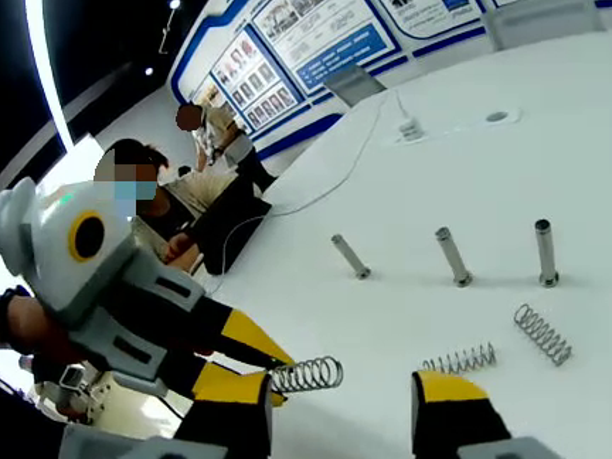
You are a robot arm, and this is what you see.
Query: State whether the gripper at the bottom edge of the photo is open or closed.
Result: Open
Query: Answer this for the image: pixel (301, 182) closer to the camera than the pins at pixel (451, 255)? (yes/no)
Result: no
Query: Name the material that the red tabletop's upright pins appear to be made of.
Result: The tabletop is white, not red; the pins look metal.
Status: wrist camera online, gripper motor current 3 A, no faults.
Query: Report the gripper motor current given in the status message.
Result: 3 A
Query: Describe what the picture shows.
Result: Grippers with yellow-tipped fingers work over a white table holding metal pins and coil springs, one spring being held by the gripper on the left, with people and wall posters in the background.
